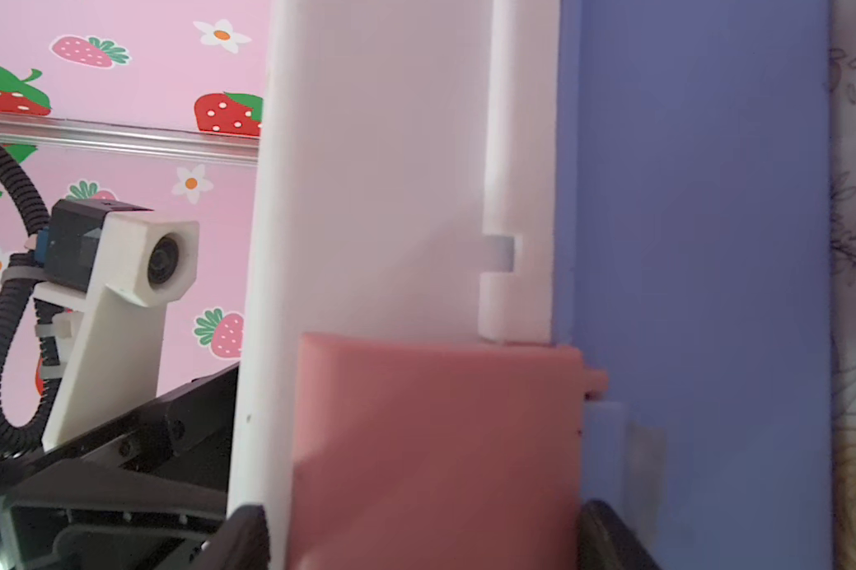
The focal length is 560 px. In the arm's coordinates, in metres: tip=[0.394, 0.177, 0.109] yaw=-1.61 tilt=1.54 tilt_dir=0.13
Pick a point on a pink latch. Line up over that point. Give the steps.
Pink latch: pixel (428, 511)
Going straight down, the gripper lands at: (416, 537)
Offset right in the image ≈ 0.009 m
Offset up in the image ≈ 0.000 m
Image right, in the arm's axes = (cos(yaw), sin(yaw)) = (cos(-1.61), sin(-1.61)) = (-0.039, -0.999)
Image up, in the arm's axes = (-sin(yaw), cos(yaw)) = (0.999, -0.039)
Move = offset right · image right + offset up · image up = 0.009 · (-0.039, -0.999) + 0.000 · (0.999, -0.039) = (0.000, -0.009) m
Goal = tip + move = (0.394, 0.177) + (0.000, -0.009) = (0.394, 0.168) m
Distance to move = √(0.000² + (-0.009)²) = 0.009 m
Lined up to begin with (within 0.02 m)? 0.009 < 0.02, so yes
